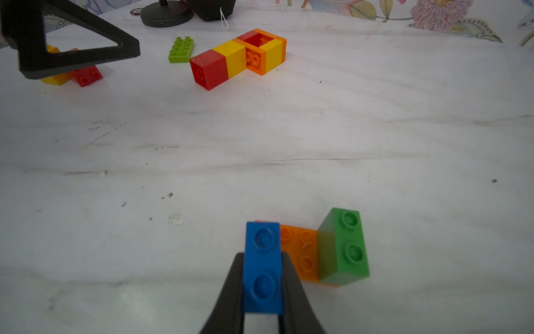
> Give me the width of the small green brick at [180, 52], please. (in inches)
around 1.4 inches
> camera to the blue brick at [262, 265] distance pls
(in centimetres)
around 7.7 centimetres
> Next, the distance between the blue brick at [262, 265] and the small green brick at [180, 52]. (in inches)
around 13.0 inches
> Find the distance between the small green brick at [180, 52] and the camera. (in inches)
around 11.9 inches
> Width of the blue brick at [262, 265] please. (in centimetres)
around 1.6 centimetres
